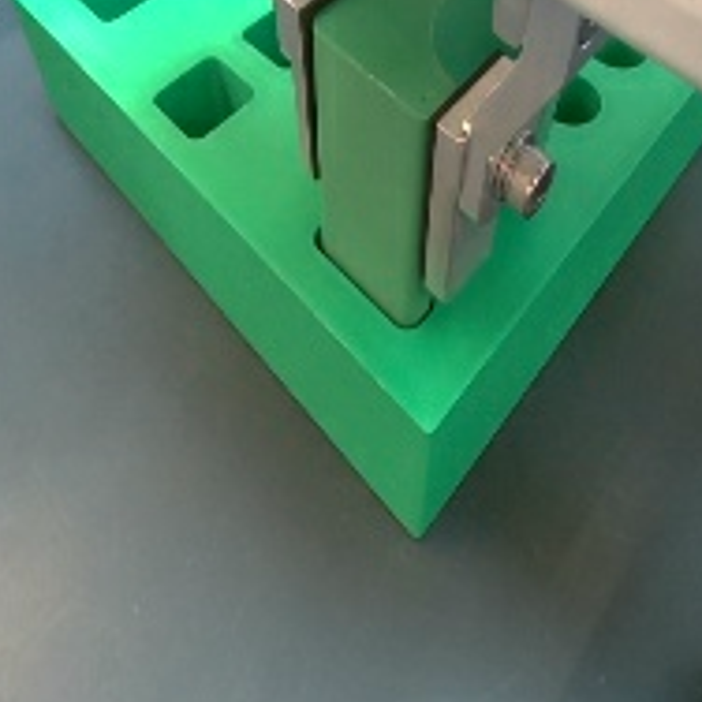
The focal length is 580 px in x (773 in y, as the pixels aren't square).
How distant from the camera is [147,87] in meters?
0.20

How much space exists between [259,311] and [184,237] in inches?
1.70

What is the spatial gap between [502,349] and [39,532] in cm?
14.6

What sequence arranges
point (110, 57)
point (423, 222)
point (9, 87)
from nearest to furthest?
point (423, 222) < point (110, 57) < point (9, 87)

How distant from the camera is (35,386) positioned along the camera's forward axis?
0.674 ft

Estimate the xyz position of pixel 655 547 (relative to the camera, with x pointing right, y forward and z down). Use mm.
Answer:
(91, 174, 44)

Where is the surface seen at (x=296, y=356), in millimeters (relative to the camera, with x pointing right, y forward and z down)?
(-17, 180, 1)

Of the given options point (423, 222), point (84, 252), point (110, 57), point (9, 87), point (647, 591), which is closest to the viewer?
point (423, 222)

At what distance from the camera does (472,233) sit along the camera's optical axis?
0.13 meters

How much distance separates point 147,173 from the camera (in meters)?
0.20

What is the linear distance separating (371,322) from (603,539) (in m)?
0.09

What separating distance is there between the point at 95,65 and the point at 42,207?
0.213ft

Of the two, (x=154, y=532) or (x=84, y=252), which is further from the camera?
(x=84, y=252)

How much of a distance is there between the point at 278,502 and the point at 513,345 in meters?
0.08

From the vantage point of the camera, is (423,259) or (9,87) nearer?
(423,259)

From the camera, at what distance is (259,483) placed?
7.34 inches

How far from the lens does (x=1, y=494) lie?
0.19 m

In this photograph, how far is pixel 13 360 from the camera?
211 millimetres

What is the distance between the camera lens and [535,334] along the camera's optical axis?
0.559 ft

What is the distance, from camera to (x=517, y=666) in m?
0.16

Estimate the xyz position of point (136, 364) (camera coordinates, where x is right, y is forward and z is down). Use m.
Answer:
(-0.077, 0.209, 0.003)

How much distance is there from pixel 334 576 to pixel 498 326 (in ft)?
0.24

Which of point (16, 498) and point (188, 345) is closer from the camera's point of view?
point (16, 498)
